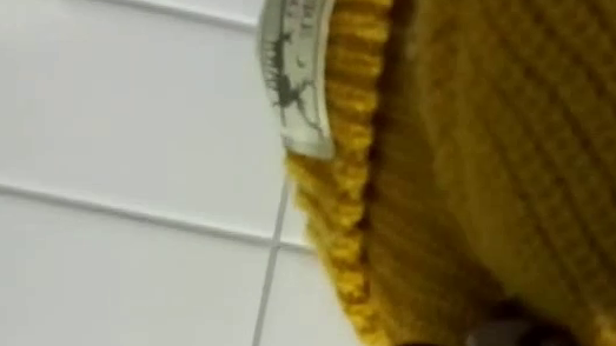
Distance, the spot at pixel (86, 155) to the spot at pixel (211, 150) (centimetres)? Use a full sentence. distance from the spot at pixel (86, 155) to the spot at pixel (211, 150) is roughly 4.5 cm
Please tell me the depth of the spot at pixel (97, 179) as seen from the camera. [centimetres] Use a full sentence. From the look of it, the spot at pixel (97, 179) is 32.3 cm from the camera.
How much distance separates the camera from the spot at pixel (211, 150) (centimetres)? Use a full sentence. Looking through the camera, the spot at pixel (211, 150) is about 31.8 cm away.
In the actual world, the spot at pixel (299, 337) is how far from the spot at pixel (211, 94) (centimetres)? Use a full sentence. The vector from the spot at pixel (299, 337) to the spot at pixel (211, 94) has a length of 9.4 cm.
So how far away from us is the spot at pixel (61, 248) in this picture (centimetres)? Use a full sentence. The range from the camera to the spot at pixel (61, 248) is 32.6 cm.
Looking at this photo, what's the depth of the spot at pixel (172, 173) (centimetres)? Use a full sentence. The z-distance from the camera to the spot at pixel (172, 173) is 32.0 cm.
